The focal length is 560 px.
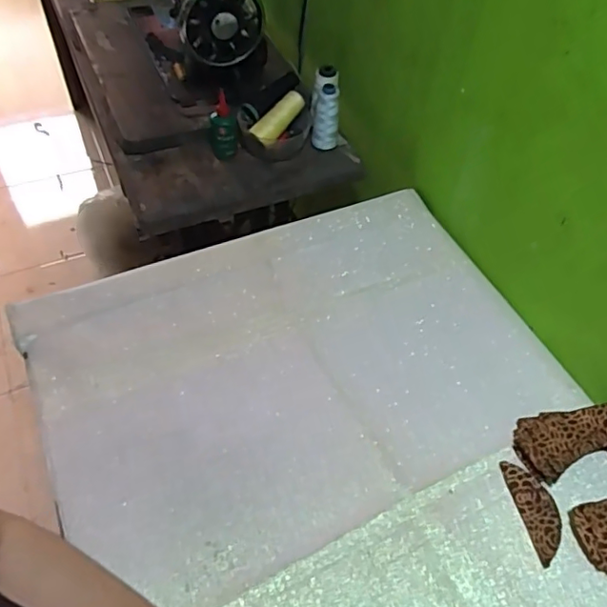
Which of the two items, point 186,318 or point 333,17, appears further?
point 333,17

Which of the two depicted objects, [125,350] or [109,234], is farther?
[109,234]

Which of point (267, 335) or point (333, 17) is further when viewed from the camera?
point (333, 17)

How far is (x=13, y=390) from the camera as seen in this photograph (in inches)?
57.46

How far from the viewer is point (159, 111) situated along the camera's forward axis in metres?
0.952

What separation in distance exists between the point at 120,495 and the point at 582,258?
56.5cm

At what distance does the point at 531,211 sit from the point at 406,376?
26.4 cm

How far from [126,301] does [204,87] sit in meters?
0.488

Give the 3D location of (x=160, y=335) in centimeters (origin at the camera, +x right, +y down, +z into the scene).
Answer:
(-17.9, 3.9, 71.3)

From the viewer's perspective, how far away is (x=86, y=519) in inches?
22.79

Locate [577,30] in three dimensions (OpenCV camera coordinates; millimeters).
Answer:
(281, -281, 541)

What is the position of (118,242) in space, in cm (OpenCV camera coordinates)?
(-54.8, -18.4, 167.5)

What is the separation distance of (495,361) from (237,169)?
0.507 m

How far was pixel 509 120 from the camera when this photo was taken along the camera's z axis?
0.684 metres

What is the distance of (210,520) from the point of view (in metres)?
0.590

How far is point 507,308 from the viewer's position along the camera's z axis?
77.5cm

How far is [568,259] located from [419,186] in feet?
1.120

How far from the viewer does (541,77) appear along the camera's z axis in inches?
23.93

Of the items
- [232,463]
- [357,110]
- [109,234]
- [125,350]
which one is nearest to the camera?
[232,463]

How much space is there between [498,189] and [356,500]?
44.8cm

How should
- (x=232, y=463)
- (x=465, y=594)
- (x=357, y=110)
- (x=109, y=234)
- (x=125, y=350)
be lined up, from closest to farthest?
(x=465, y=594), (x=232, y=463), (x=125, y=350), (x=357, y=110), (x=109, y=234)

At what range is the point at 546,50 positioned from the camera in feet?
1.940

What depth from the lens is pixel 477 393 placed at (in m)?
0.690
